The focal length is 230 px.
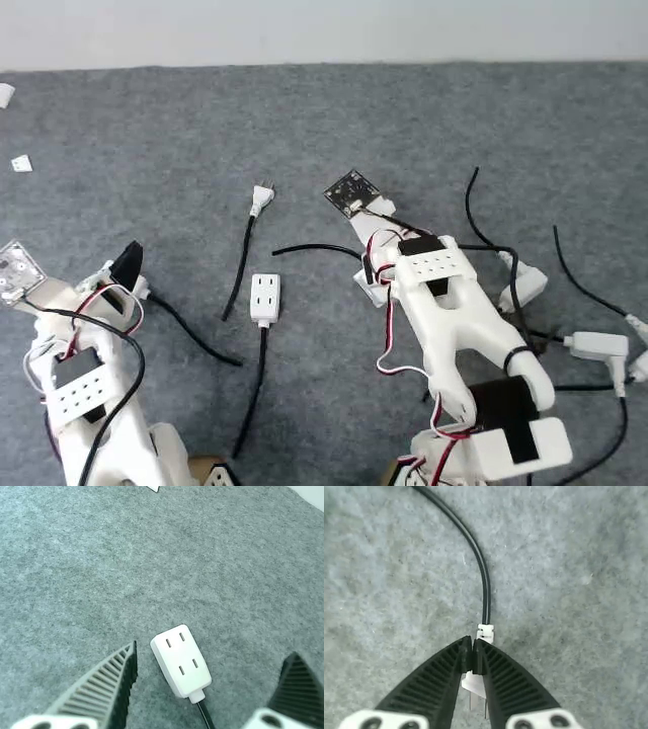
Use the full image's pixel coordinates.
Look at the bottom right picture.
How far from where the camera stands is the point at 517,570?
0.14 meters

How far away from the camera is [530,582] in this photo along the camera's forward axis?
0.458ft

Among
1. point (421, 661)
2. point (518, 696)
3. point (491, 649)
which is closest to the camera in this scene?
point (518, 696)

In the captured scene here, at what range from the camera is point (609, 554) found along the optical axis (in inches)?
5.60

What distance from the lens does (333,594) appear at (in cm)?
12.7

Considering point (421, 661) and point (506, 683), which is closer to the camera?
point (506, 683)

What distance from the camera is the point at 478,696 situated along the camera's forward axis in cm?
14.8

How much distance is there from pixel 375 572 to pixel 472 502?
2.60 inches

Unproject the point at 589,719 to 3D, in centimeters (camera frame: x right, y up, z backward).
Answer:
(7.4, -8.1, -16.2)

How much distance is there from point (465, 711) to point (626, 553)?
0.14m

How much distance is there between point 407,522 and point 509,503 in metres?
0.06

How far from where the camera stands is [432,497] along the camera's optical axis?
123 mm

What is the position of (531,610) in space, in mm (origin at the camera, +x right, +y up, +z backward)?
(30, -3, -143)

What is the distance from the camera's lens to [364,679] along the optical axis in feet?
0.45

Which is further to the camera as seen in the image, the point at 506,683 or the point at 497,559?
the point at 497,559

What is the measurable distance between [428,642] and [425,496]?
8.3cm

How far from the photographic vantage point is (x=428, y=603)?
134 millimetres

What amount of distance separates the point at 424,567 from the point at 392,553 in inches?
0.71

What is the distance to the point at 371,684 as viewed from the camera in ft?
0.46

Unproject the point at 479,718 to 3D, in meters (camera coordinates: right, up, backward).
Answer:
(-0.003, -0.074, -0.151)

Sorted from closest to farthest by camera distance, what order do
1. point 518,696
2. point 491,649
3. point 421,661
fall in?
1. point 518,696
2. point 491,649
3. point 421,661

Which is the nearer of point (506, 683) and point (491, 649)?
point (506, 683)

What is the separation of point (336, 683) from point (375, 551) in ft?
0.27
